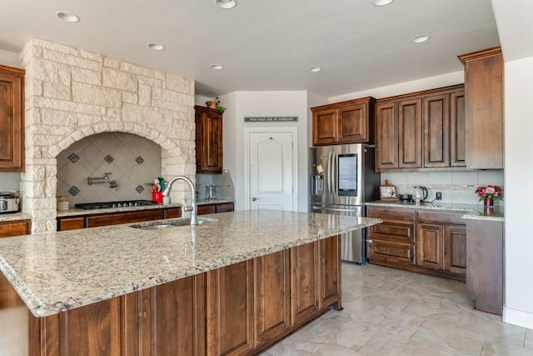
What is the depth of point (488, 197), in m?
3.42
